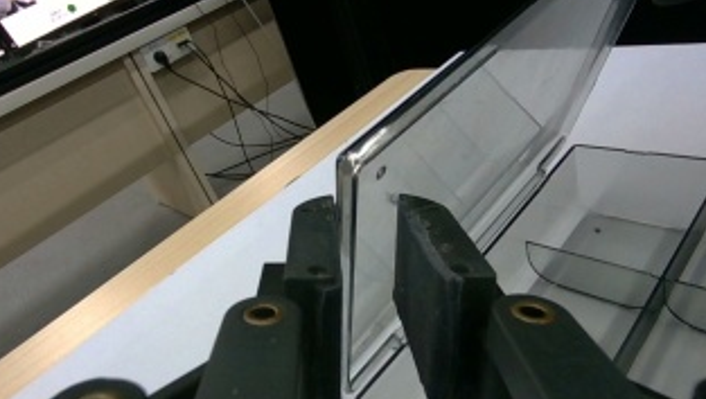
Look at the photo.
closer to camera (the spot at (219, 43) vs the spot at (371, 181)):
spot at (371, 181)
true distance the spot at (204, 98) to the spot at (116, 149) (meters):
0.33
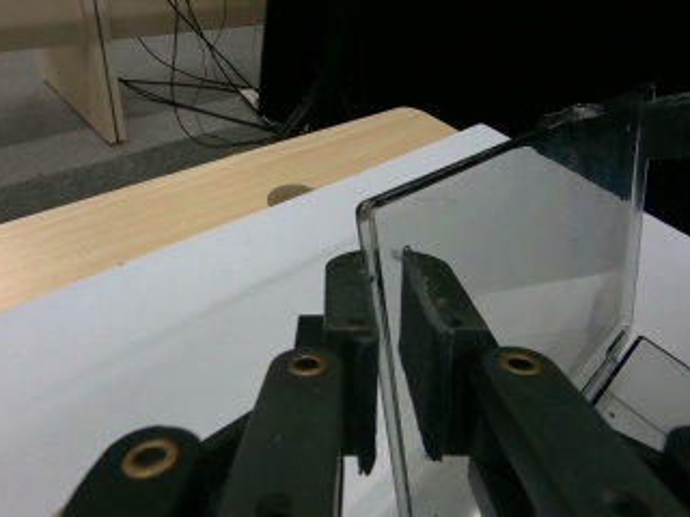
closer to camera (the spot at (128, 151) vs the spot at (399, 171)):
spot at (399, 171)
true distance the spot at (399, 171) to the spot at (16, 128) (meters):
1.63
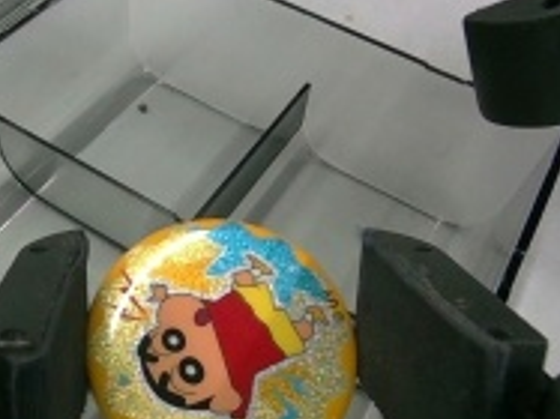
true distance the spot at (103, 151) to the spot at (217, 10) (meters):
0.05
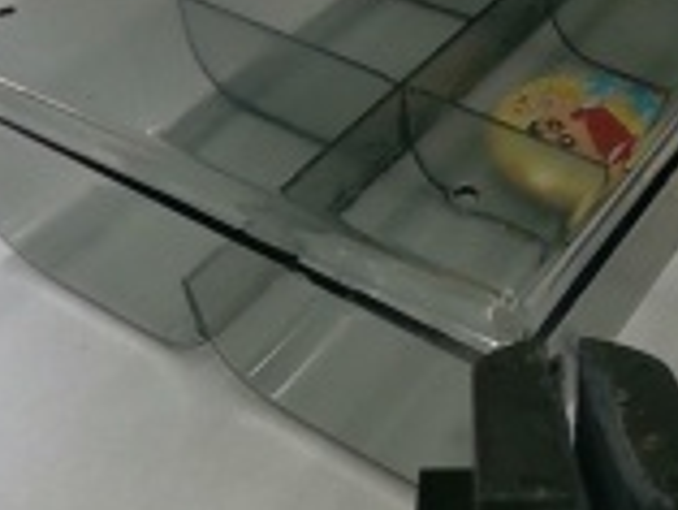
true distance the spot at (213, 84) to the spot at (200, 486) (meters):
0.10
